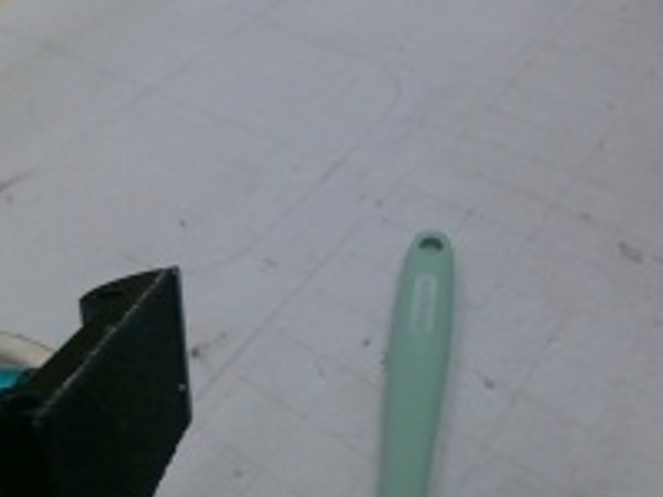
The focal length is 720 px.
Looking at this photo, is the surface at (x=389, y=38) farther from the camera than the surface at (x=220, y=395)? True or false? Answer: true
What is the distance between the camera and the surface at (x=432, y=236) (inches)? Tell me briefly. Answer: 10 inches.
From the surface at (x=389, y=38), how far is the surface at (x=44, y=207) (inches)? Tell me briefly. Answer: Estimated: 7 inches.
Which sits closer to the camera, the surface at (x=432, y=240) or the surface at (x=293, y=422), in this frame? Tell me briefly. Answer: Closer: the surface at (x=293, y=422)
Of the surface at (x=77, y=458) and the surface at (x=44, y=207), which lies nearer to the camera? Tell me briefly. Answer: Looks like the surface at (x=77, y=458).
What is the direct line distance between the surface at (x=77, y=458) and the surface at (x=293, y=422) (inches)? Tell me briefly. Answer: It's about 5 inches.
